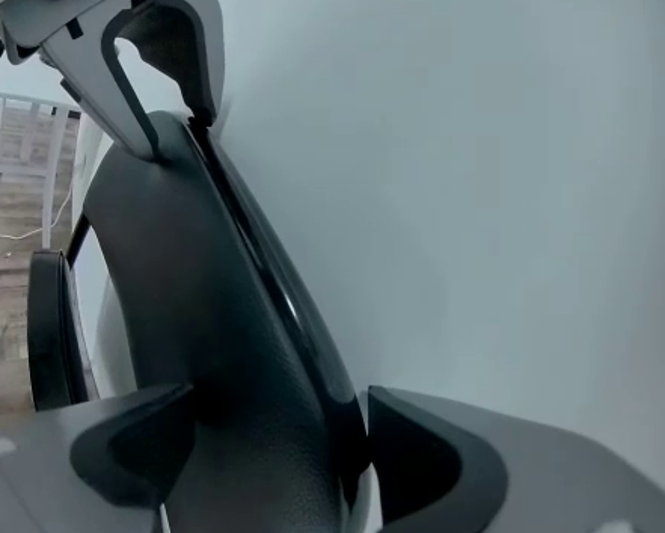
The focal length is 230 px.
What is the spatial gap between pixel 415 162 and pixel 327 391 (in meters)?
0.114

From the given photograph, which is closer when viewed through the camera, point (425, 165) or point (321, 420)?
point (321, 420)

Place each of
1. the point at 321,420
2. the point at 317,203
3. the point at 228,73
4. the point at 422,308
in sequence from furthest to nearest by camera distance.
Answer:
1. the point at 228,73
2. the point at 317,203
3. the point at 422,308
4. the point at 321,420

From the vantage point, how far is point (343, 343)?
0.400ft

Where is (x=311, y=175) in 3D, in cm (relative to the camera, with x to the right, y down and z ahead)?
(-1.1, -5.5, 13.5)

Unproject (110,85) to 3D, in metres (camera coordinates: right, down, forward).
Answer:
(-0.113, -0.105, 0.067)

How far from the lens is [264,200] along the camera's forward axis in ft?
0.482

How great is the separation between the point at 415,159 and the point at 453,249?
0.048m

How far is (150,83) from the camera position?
0.246 metres

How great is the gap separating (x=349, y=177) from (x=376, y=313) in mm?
74

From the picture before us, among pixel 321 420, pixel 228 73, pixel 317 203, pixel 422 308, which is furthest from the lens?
pixel 228 73

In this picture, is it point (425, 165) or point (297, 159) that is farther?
point (297, 159)

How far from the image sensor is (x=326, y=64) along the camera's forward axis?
0.424ft

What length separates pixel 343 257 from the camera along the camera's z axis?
12.6 cm

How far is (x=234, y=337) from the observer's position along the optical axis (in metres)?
0.096

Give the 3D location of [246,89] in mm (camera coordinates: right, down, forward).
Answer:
(-64, -152, 157)

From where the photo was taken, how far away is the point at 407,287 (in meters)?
0.111

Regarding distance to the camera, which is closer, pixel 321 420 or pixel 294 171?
pixel 321 420

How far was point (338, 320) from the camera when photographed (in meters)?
0.124

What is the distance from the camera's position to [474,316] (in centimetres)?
9.8

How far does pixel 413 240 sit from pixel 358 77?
0.106 metres

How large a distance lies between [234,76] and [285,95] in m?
0.079

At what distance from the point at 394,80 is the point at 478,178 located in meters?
0.073
